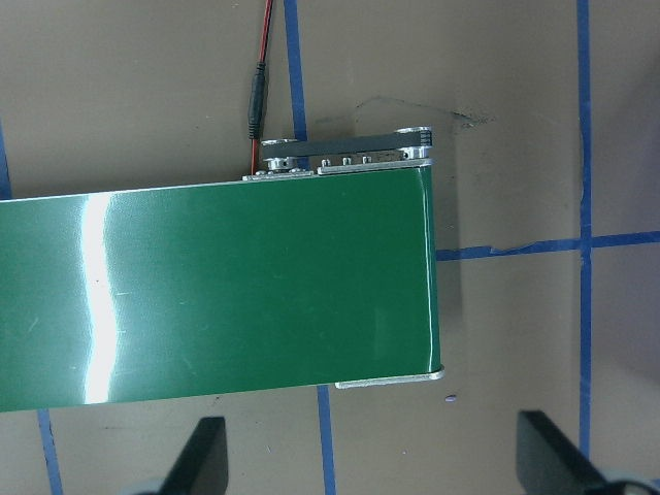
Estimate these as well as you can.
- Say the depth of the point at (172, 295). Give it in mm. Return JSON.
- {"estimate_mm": 342}
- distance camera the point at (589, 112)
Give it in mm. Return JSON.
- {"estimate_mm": 402}
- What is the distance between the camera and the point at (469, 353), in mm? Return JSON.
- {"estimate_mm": 427}
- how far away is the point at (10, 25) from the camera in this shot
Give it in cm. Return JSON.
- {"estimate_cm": 37}
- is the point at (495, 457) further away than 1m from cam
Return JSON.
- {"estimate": false}
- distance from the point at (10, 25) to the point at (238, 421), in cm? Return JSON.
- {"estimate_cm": 37}
